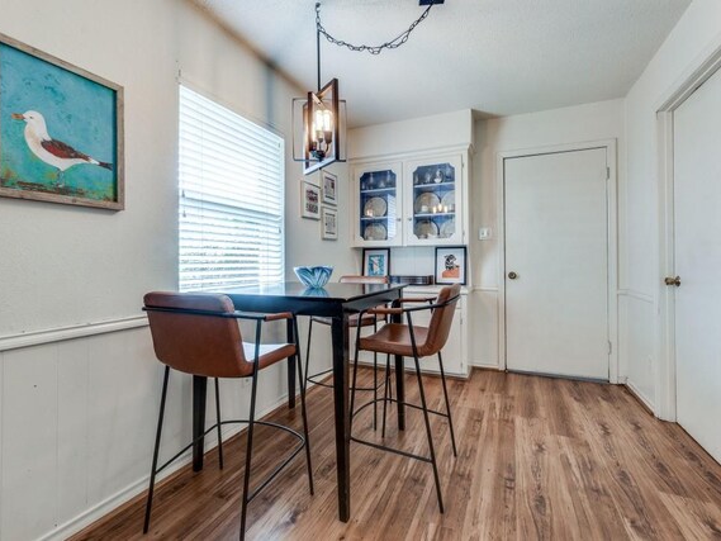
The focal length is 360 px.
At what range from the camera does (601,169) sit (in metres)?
3.17

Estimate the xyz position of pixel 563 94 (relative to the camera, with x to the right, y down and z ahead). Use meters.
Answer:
(1.70, -1.48, 3.02)

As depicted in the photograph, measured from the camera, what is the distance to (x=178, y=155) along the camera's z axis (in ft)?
6.03

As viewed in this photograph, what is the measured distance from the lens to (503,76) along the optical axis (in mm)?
2713

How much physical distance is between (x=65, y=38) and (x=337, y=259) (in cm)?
244

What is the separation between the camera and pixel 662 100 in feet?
7.63

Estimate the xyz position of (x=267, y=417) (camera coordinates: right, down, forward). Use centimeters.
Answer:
(-64, 101, 244)

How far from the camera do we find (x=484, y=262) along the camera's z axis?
3540mm

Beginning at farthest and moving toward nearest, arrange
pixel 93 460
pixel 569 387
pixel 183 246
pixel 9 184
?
pixel 569 387
pixel 183 246
pixel 93 460
pixel 9 184

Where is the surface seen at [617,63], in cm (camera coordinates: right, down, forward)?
(183, -147, 256)

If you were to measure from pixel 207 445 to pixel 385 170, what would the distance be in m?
2.85

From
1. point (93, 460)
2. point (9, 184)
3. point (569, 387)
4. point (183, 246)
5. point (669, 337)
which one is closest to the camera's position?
point (9, 184)

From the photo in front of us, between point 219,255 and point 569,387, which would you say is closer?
point 219,255

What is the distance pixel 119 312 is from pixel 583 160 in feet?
12.0

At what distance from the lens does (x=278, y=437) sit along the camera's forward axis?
2154mm

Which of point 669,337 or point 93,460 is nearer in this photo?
point 93,460

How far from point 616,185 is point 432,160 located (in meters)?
1.59

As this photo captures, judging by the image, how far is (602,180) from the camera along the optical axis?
10.4 feet

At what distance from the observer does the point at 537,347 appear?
133 inches

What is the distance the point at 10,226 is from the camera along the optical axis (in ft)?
3.95

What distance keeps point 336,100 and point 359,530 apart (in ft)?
6.28

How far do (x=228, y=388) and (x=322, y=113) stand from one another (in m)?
1.65

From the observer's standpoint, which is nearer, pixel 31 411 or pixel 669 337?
pixel 31 411
